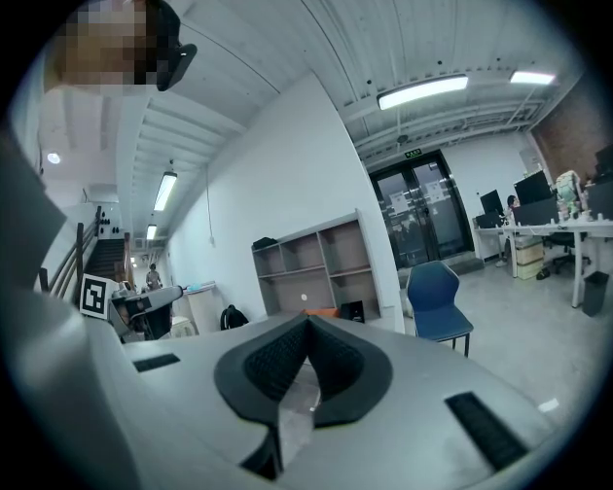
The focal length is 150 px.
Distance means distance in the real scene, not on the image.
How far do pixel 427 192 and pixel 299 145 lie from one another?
124.89 inches

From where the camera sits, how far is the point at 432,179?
2.450 m

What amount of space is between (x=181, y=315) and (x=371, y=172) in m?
4.602

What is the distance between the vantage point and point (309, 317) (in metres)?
0.102

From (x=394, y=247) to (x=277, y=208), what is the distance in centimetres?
296.9

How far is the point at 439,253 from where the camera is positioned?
253.5 centimetres

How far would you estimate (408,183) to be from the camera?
9.025ft

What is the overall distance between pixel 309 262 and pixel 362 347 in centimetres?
98.5

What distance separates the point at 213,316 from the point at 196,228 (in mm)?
1461

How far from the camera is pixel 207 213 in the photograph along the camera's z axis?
71.75 inches

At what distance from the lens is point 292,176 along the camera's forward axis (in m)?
1.065

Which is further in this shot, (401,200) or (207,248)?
(401,200)

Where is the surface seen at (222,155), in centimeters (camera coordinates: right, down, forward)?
(-114.4, -120.7, 161.7)

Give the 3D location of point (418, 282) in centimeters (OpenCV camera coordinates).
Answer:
(94.4, 32.3, 102.8)

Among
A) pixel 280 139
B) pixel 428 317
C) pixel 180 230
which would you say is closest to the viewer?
pixel 428 317

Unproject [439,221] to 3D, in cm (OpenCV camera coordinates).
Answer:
(290.6, -50.2, 249.2)

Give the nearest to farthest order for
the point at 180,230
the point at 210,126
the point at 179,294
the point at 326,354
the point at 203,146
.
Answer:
the point at 326,354 < the point at 179,294 < the point at 210,126 < the point at 203,146 < the point at 180,230

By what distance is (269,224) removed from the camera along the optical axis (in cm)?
121.3

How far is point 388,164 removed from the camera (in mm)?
2874

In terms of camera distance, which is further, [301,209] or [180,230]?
[180,230]

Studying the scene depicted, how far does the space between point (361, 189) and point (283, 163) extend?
26.77 inches

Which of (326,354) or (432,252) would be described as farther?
(432,252)

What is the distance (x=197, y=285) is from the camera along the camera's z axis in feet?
4.668
